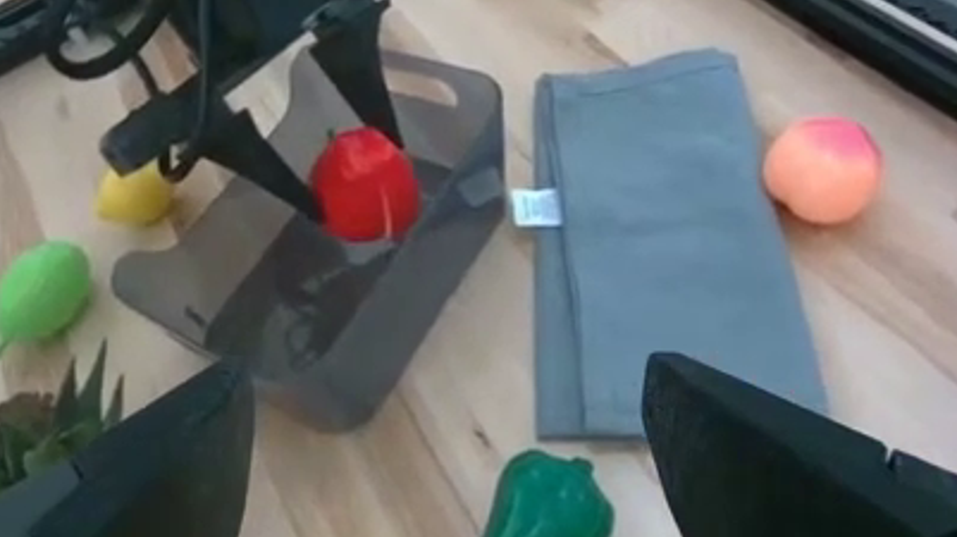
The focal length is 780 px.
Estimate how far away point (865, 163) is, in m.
0.36
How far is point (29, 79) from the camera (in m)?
0.67
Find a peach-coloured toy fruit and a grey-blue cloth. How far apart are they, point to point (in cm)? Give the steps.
Peach-coloured toy fruit: pixel (822, 170), depth ≈ 36.6 cm
Grey-blue cloth: pixel (664, 270), depth ≈ 38.7 cm
Offset in the image plane ≈ 8.3 cm
Depth offset = 38.7 − 36.6 = 2.1 cm
Total distance = √(offset in the image plane² + depth offset²) = √(8.3² + 2.1²) = 8.6 cm
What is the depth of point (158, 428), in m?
0.08
